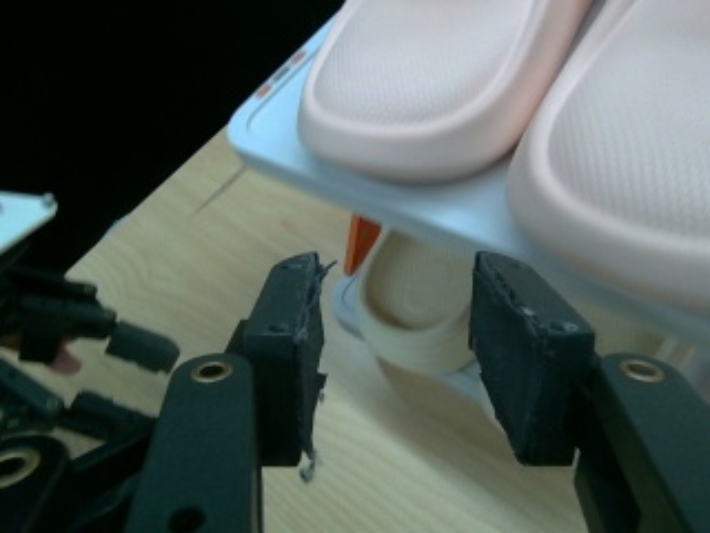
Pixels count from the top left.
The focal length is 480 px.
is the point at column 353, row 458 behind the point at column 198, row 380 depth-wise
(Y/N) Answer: Y
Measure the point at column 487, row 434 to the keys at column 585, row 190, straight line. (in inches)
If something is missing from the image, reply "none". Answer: none
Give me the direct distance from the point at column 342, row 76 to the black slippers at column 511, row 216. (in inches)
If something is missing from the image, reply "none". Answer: none
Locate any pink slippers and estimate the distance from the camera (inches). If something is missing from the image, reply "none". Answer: column 431, row 76, 7.5 in
